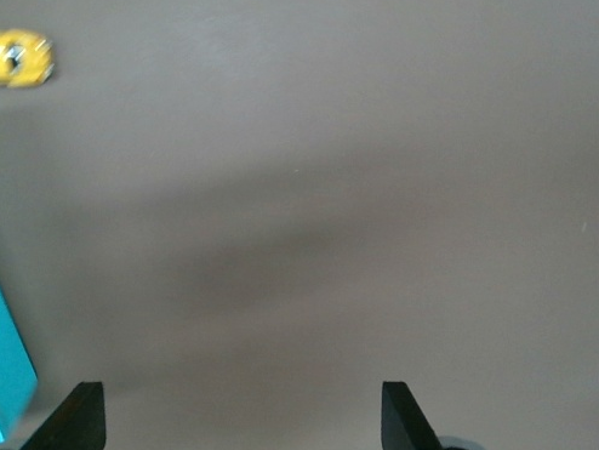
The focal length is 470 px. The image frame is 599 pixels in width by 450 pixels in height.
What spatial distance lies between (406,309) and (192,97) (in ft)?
1.129

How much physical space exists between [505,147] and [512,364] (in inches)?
10.94

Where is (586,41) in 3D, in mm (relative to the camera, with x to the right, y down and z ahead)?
(305, -195, 508)

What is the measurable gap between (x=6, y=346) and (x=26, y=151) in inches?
8.00

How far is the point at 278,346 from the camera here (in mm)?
558

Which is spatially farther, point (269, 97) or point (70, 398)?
point (269, 97)

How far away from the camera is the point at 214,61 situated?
18.14 inches

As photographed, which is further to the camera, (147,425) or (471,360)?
(471,360)

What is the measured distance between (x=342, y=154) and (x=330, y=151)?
0.045ft

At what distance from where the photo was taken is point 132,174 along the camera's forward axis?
1.574 ft

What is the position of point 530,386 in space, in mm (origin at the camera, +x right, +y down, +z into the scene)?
(297, 208, 624)

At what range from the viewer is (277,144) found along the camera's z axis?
1.617 feet

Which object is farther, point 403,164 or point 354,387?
point 354,387

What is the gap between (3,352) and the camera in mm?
461

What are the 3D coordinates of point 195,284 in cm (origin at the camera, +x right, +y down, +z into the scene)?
(-11.7, 6.6, 52.2)

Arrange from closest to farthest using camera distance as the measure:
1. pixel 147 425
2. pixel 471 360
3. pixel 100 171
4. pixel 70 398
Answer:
pixel 70 398, pixel 100 171, pixel 147 425, pixel 471 360

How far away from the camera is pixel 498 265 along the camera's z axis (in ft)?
1.865

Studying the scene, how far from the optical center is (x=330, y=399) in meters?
0.589

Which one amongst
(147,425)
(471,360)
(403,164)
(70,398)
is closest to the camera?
(70,398)

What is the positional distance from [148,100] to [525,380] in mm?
570

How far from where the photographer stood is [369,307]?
0.560m

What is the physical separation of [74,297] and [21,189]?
0.129m

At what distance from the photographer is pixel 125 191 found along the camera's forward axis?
483 millimetres
